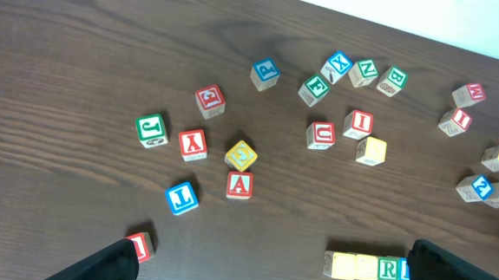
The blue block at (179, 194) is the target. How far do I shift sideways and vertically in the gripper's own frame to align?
Left: 10.7 centimetres; down: 11.3 centimetres.
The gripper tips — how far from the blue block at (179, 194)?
~25.8 centimetres.
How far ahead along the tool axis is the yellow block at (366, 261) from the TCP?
~19.0 centimetres.
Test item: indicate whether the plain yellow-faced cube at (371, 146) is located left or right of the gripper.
Right.
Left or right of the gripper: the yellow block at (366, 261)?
Right.
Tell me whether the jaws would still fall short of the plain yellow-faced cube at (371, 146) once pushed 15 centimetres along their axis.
Yes.
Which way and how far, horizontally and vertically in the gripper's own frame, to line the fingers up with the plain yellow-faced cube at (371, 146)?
Right: 14.1 centimetres; down: 9.0 centimetres.
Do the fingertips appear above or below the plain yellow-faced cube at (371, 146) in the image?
Below.
